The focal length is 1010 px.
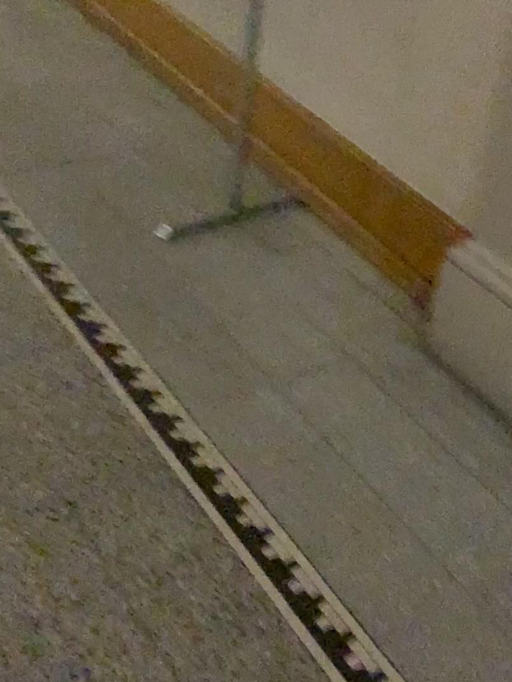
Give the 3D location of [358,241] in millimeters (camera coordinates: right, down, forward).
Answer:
(254, -246, 2502)

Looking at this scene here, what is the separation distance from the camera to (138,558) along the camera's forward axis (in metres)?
1.69

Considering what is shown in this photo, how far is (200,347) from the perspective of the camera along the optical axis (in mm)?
2139

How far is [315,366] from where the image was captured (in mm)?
2135

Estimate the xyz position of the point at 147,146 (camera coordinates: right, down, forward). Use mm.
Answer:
(-298, -537, 2793)

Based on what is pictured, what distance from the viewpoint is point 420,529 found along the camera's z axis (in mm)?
1807

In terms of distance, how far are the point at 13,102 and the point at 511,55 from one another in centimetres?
157

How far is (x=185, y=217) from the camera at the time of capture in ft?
8.27

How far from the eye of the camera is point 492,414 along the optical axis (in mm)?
2078

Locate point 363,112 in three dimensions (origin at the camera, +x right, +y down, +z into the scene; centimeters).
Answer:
(26, -55, 241)

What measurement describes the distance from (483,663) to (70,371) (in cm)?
96

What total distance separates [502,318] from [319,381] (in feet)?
1.29

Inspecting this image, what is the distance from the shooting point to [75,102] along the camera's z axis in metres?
2.95

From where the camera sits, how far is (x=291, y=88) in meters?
2.63

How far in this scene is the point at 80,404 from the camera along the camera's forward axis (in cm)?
197
